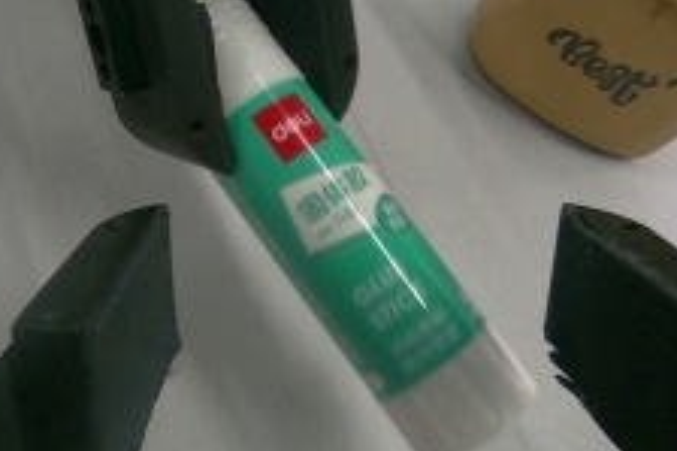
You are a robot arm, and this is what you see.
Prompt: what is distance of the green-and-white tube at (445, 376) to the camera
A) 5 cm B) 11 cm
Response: B

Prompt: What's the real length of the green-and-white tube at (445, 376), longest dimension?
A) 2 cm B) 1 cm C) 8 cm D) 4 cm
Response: C

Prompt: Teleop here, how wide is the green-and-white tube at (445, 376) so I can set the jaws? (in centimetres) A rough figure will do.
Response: 2 cm

